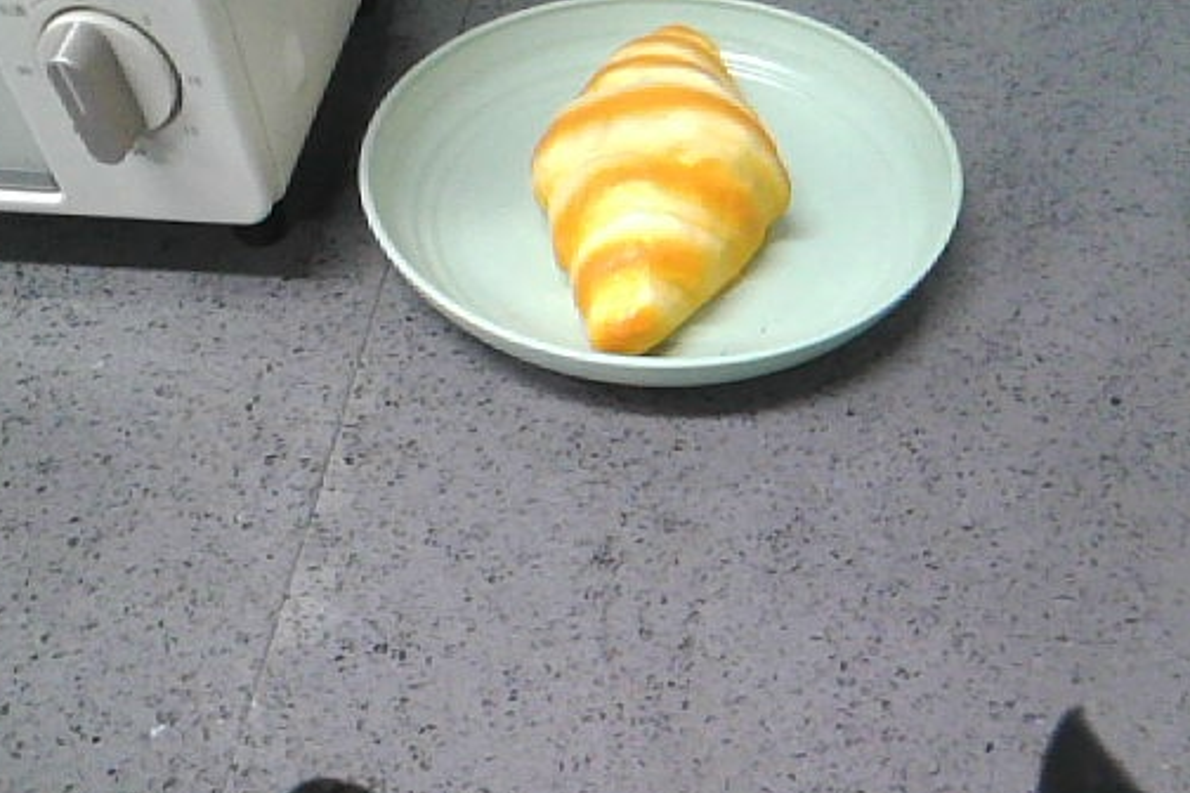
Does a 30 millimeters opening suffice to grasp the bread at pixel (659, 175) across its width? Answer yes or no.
no
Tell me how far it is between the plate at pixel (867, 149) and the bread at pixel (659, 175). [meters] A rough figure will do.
0.10 meters
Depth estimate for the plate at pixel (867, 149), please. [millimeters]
417 millimeters
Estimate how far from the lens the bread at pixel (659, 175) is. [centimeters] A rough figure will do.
35 centimeters
